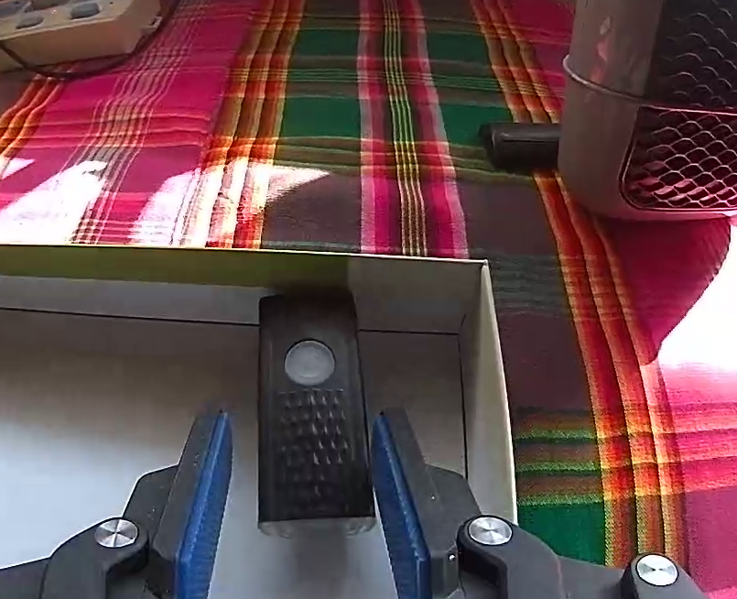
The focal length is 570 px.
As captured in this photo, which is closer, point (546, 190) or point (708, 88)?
point (708, 88)

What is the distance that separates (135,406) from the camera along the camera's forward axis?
155 millimetres

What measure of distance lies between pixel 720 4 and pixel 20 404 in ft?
0.85

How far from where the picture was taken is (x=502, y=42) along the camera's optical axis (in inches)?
12.24

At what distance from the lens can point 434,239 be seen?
0.20 m

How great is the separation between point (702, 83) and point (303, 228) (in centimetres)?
15.4

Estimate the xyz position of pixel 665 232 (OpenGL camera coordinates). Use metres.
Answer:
(0.128, 0.027, -0.217)

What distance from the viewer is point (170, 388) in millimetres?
160

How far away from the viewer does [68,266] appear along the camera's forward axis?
6.04 inches

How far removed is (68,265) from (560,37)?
1.044 ft

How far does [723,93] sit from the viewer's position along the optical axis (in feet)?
0.52

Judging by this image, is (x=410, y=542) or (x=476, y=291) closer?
(x=410, y=542)

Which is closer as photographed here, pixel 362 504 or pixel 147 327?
pixel 362 504

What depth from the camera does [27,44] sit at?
0.27m

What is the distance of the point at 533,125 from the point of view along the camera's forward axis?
242 millimetres

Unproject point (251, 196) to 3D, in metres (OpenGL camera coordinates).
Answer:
(-0.045, 0.040, -0.211)

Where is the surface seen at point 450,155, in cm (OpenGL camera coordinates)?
(3.6, 6.2, -23.7)

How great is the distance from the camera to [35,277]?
0.16 m

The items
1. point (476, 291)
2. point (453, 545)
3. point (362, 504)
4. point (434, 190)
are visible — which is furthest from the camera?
point (434, 190)

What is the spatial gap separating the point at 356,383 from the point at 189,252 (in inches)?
2.29

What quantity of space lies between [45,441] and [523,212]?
190mm

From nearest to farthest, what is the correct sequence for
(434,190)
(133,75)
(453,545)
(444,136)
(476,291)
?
(453,545) → (476,291) → (434,190) → (444,136) → (133,75)

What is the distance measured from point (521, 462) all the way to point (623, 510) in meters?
0.04
